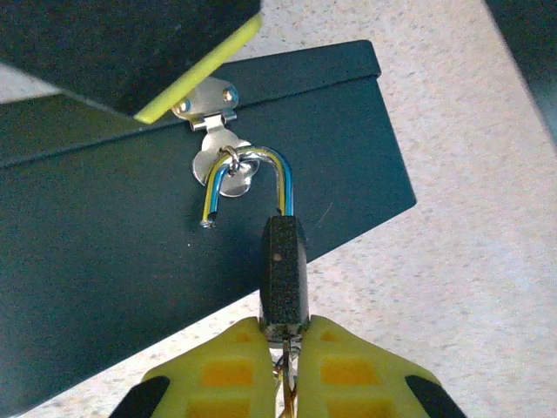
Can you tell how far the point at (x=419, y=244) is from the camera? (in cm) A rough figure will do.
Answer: 32
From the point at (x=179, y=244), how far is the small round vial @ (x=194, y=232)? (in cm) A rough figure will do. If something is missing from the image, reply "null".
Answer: null
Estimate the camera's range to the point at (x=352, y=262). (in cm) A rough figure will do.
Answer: 28
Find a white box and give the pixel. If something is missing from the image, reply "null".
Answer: null
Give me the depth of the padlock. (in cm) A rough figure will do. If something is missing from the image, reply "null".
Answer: 9
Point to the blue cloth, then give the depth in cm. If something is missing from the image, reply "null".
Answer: null
